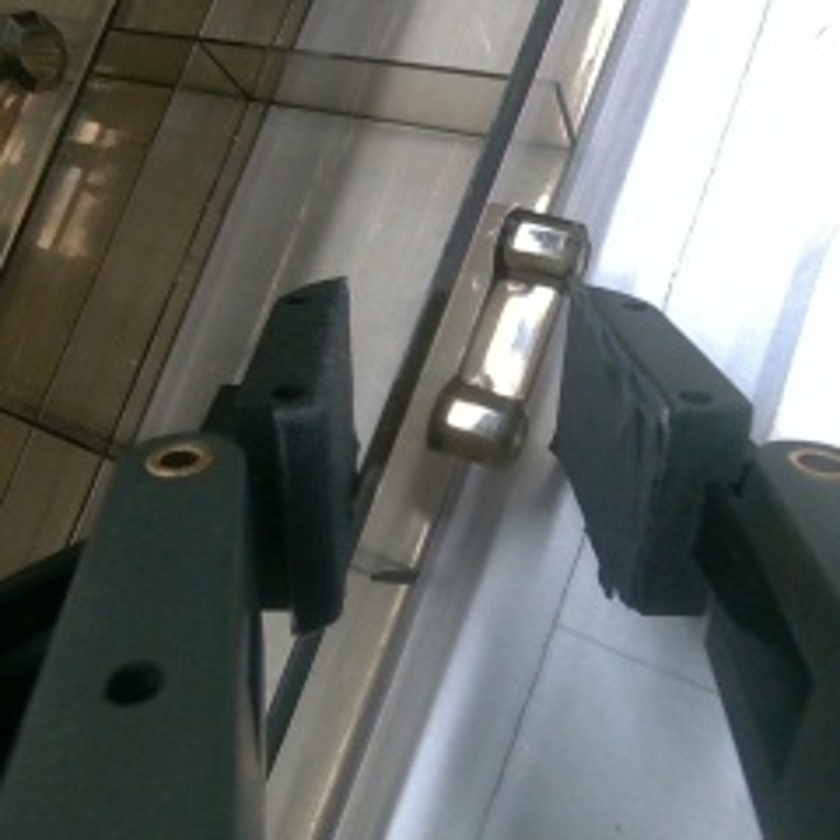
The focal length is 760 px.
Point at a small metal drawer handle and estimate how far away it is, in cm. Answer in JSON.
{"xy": [544, 250], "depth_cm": 9.4}
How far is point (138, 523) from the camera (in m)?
0.063
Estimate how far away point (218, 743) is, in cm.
4.5
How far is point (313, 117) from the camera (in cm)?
14.5
